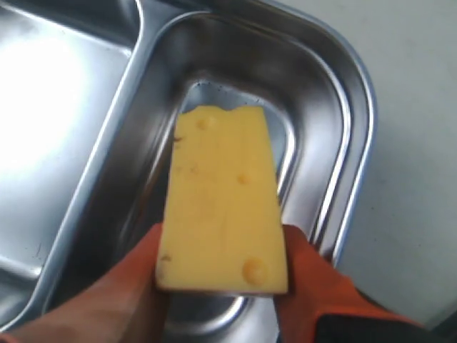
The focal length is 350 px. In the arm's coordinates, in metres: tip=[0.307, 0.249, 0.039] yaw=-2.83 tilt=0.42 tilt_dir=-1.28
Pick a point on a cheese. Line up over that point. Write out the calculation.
Cheese: at (223, 200)
Going straight down, the gripper lands at: (225, 261)
Error right in the picture ≈ -0.001 m
Error up in the picture ≈ 0.021 m
Picture right, in the arm's axes = (cos(yaw), sin(yaw)) = (cos(-2.83), sin(-2.83)) = (-0.952, -0.307)
Picture up, in the arm's axes = (-sin(yaw), cos(yaw)) = (0.307, -0.952)
Move = error right × picture right + error up × picture up = -0.001 × (-0.952, -0.307) + 0.021 × (0.307, -0.952) = (0.007, -0.020) m
New position = tip + move = (0.307, 0.249) + (0.007, -0.020) = (0.314, 0.229) m
Distance to move = √(0.007² + (-0.020)²) = 0.021 m
Lined up to begin with (within 0.02 m)? 0.021 ≥ 0.02, so no
